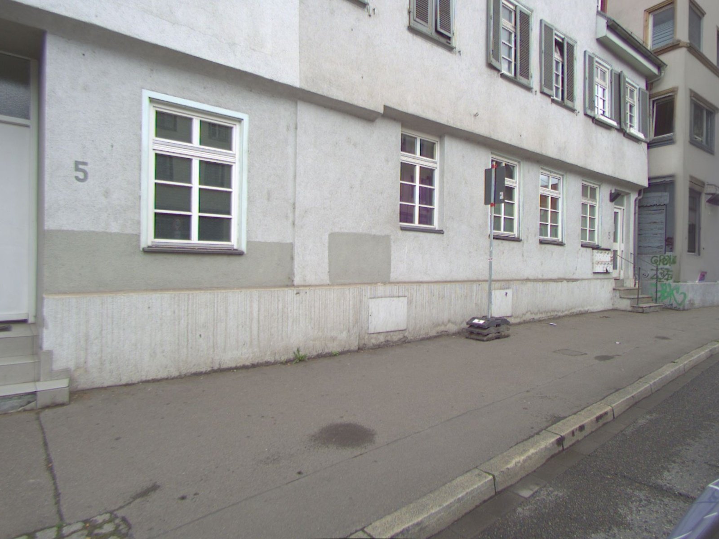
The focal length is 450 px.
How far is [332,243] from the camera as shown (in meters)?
6.38

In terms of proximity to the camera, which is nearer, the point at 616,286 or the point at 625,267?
the point at 616,286

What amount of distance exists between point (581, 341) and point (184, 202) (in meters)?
6.55

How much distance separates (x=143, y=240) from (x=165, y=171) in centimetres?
81

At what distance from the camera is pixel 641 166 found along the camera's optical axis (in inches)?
512

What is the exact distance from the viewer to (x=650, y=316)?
10812 millimetres

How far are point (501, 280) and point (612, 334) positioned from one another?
2184 mm

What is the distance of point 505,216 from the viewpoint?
939 cm

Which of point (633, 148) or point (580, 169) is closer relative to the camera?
point (580, 169)

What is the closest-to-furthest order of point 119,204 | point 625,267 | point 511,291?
point 119,204
point 511,291
point 625,267

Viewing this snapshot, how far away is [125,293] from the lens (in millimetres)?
4641

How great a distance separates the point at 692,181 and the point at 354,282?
1205 cm

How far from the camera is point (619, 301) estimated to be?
41.0 ft

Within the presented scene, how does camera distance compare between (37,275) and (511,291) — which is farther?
(511,291)

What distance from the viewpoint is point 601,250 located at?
11892 mm

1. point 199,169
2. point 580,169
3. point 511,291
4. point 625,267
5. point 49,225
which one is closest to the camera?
point 49,225

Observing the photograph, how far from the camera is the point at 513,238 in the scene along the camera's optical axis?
31.0ft

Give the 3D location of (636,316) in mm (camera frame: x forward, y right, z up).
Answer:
(10790, 6752, -1098)

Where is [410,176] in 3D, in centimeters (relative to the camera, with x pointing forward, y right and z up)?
(794, 92, 160)

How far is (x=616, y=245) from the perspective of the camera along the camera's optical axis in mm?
12850

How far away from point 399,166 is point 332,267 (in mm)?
2421

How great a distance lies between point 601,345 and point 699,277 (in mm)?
8730

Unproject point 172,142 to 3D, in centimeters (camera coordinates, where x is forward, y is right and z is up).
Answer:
(514, -215, 141)
